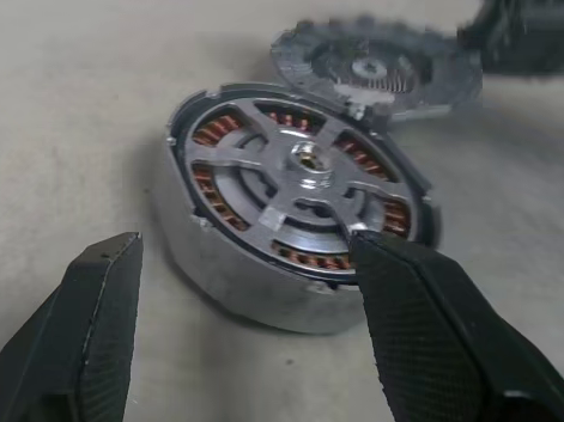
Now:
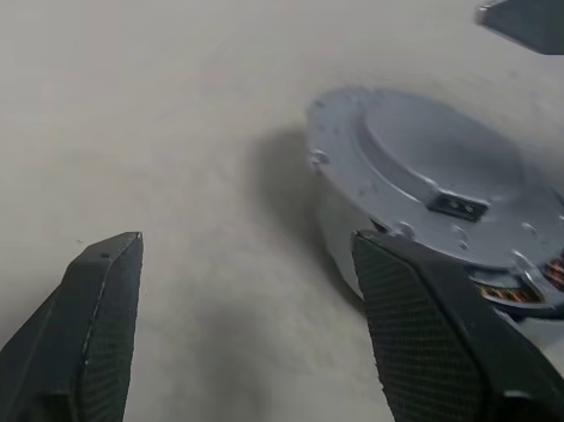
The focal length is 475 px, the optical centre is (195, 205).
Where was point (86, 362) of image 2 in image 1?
on the gripper
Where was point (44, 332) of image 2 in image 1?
on the gripper
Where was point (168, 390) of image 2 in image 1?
out of view
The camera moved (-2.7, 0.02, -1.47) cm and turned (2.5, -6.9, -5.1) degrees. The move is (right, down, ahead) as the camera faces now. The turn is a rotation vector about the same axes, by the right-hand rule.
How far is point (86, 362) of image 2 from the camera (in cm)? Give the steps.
Same point in image 1: it moves with the camera, so can't triangulate
Depth ~ 6.3 cm
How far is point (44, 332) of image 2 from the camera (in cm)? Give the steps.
Same point in image 1: it moves with the camera, so can't triangulate
Depth ~ 6.6 cm
